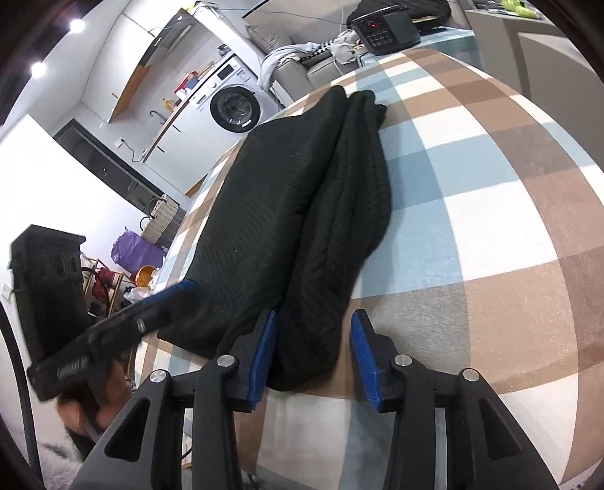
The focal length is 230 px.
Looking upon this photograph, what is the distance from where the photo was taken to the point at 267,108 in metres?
1.83

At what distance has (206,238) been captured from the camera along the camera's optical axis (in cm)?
28.7

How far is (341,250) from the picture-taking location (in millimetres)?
148

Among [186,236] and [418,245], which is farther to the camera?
[186,236]

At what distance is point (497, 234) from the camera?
0.10 meters

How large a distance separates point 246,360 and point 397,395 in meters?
0.06

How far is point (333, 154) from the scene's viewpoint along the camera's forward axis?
21.0 centimetres

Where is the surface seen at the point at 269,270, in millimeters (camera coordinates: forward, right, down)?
(156, -22, 17)

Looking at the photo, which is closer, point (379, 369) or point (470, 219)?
point (379, 369)

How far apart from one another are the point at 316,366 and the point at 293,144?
0.26 m

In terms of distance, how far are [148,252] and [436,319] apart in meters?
1.78

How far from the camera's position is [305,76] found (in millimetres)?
1426

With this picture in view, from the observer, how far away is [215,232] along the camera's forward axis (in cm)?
27.9

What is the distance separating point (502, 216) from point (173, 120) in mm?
2812

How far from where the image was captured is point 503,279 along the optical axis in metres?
0.09

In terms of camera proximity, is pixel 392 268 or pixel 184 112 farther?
pixel 184 112

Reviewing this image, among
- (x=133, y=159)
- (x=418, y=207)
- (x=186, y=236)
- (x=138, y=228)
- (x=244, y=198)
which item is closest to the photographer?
(x=418, y=207)

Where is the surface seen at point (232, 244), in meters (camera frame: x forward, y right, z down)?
(0.240, -0.074, -0.001)

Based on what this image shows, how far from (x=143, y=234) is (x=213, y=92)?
1395 mm

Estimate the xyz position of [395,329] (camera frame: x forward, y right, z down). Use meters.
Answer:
(0.117, 0.053, 0.047)

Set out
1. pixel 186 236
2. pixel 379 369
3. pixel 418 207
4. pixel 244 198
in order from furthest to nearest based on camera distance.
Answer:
pixel 186 236
pixel 244 198
pixel 418 207
pixel 379 369

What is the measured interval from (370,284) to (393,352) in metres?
0.07

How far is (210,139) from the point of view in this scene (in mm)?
2185
